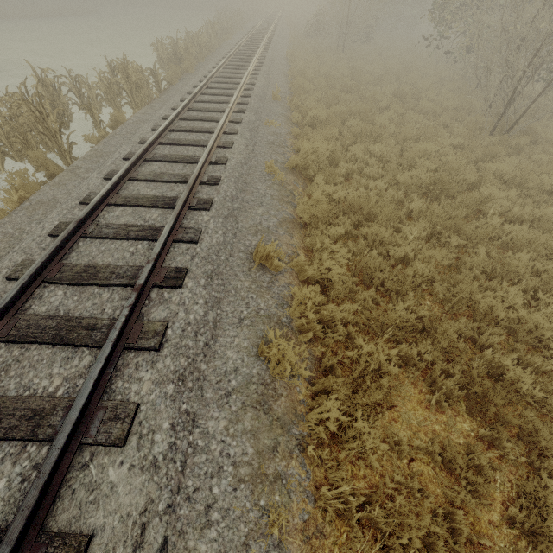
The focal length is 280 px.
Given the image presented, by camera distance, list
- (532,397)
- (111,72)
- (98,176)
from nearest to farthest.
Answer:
(532,397) < (98,176) < (111,72)

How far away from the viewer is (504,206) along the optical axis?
6625mm

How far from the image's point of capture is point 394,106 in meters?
11.1

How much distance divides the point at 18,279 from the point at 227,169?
4450 millimetres

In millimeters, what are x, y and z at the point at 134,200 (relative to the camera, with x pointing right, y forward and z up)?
(-2773, 5395, 1475)

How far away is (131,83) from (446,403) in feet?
44.8

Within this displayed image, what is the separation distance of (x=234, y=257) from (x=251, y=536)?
11.4ft

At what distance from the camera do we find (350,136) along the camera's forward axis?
28.6 feet

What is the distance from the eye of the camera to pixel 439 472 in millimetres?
3145

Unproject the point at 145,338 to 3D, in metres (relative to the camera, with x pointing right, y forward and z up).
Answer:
(-1.58, 3.34, -0.75)

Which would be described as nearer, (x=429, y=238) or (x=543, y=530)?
(x=543, y=530)

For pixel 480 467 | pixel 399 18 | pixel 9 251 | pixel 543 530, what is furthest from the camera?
pixel 399 18

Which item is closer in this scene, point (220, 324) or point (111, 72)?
point (220, 324)

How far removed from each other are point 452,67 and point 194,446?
77.3 ft

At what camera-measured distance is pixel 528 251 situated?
18.0 feet

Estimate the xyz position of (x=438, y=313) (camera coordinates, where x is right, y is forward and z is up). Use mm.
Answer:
(2760, 4711, -626)

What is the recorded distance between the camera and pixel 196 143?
7.41 meters

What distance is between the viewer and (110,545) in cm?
215

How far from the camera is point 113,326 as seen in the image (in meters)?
3.23

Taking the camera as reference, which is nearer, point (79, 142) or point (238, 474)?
point (238, 474)

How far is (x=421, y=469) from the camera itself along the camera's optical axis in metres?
2.95
